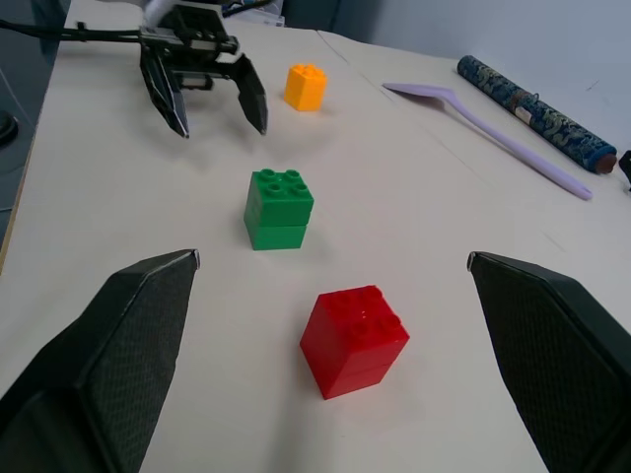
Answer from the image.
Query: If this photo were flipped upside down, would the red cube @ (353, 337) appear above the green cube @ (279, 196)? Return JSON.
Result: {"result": "yes"}
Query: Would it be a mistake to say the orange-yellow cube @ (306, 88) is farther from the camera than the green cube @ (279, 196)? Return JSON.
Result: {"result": "no"}
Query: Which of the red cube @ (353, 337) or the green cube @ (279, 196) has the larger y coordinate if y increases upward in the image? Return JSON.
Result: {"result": "the green cube"}
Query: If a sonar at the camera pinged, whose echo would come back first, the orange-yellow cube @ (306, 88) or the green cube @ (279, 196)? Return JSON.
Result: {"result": "the green cube"}
